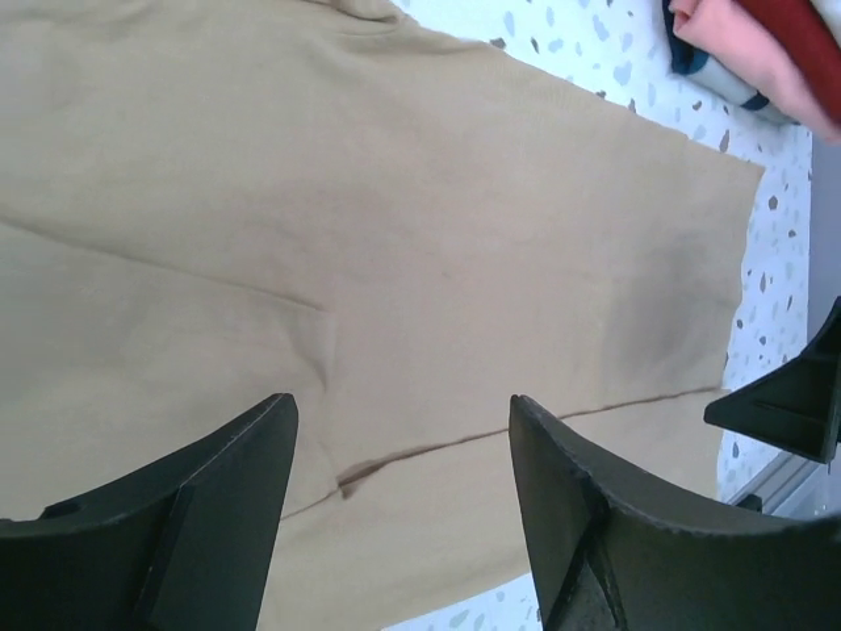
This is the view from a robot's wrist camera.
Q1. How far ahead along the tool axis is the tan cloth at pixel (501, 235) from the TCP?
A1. about 17.2 cm

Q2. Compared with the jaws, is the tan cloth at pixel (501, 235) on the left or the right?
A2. right

